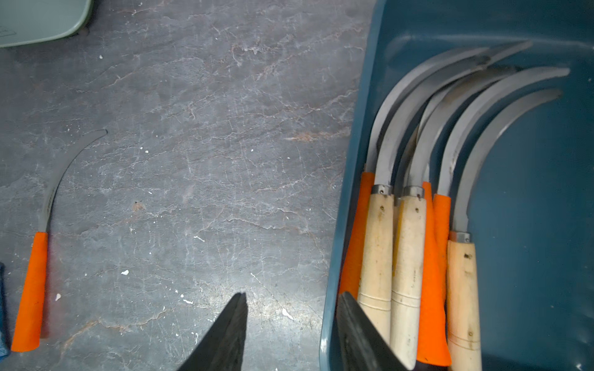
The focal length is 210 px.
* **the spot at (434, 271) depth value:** 18.5 cm
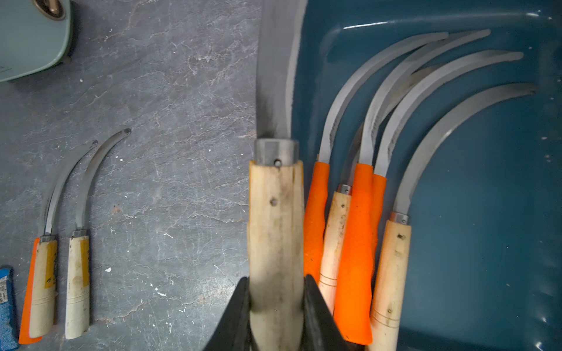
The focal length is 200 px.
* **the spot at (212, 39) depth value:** 26.9 cm
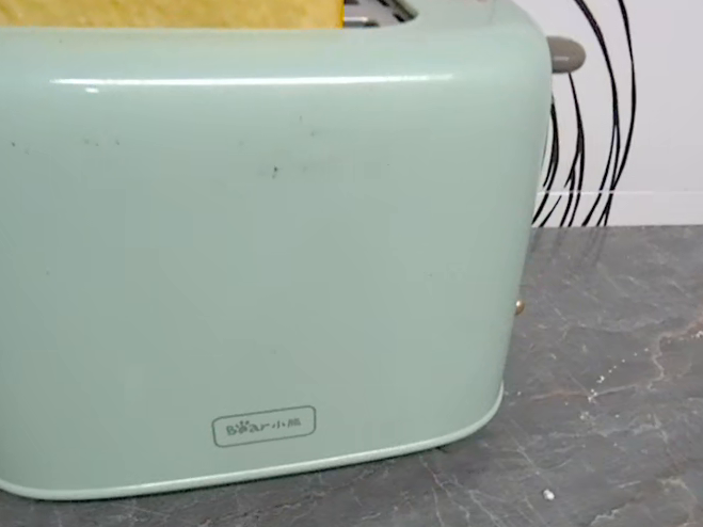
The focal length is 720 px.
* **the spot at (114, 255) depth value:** 22.9 cm
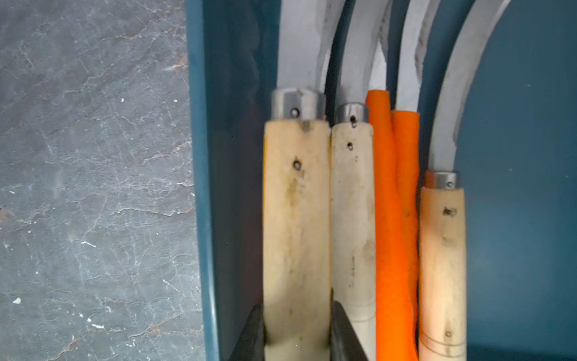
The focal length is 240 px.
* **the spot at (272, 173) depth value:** 6.8 cm
